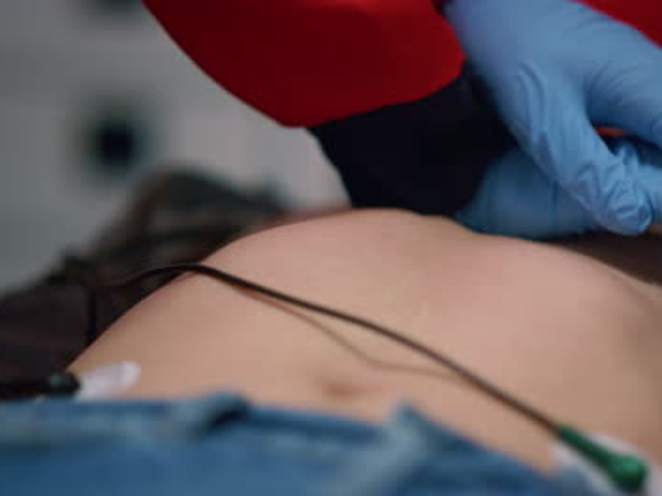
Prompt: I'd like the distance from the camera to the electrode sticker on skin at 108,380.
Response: 708 mm.

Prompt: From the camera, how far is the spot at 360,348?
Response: 727 mm.

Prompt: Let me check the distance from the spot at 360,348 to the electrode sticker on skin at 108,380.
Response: 149 mm.

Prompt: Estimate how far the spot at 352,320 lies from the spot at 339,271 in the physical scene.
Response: 64 mm.

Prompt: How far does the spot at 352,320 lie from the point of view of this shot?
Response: 730 mm.

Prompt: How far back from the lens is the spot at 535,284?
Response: 777 mm.

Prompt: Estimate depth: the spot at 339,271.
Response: 786 mm.

